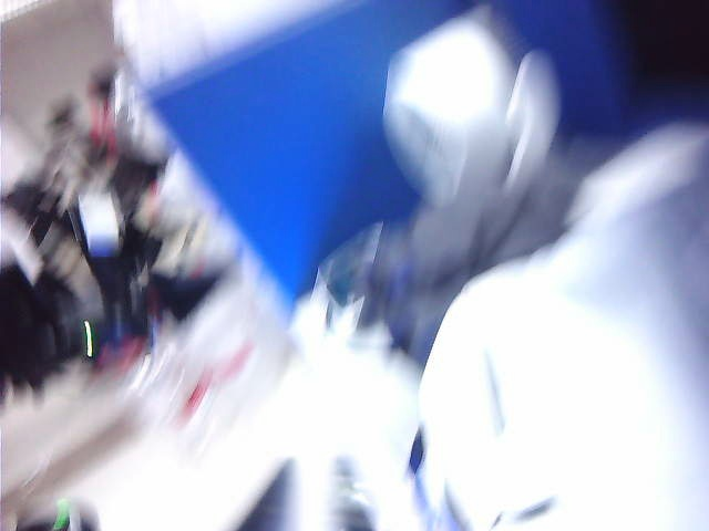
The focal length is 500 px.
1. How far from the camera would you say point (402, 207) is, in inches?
Somewhere near 35.0 inches.
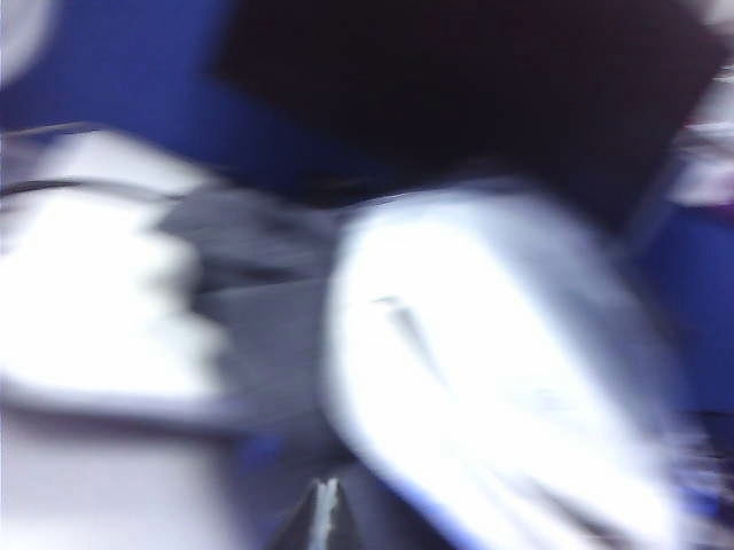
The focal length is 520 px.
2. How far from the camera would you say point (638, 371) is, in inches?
Somewhere near 16.0 inches.
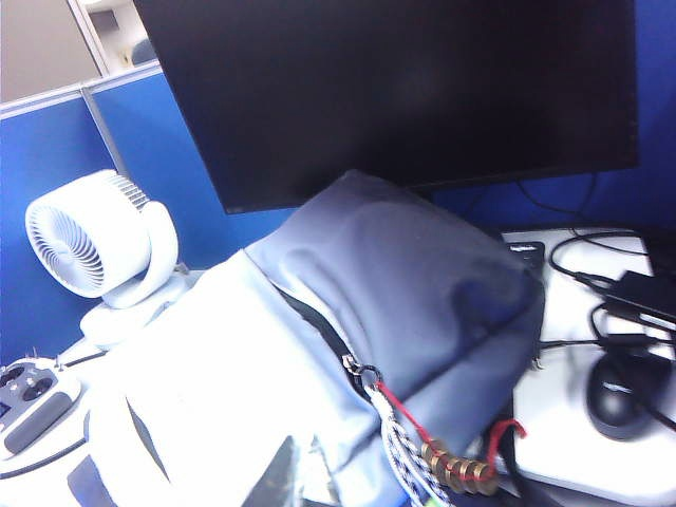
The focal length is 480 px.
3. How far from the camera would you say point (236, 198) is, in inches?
Somewhere near 32.1 inches.
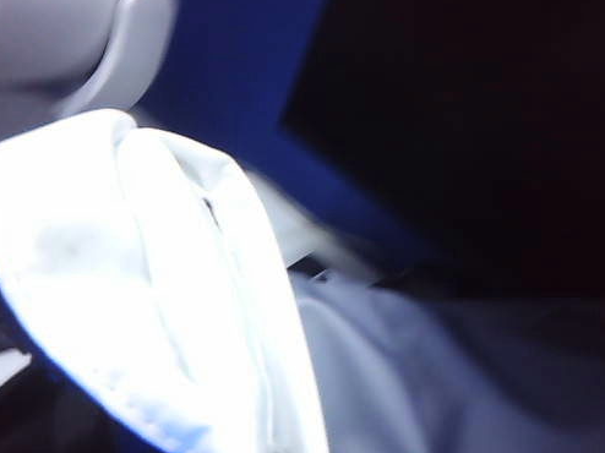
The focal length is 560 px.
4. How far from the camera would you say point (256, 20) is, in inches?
Somewhere near 21.9 inches.
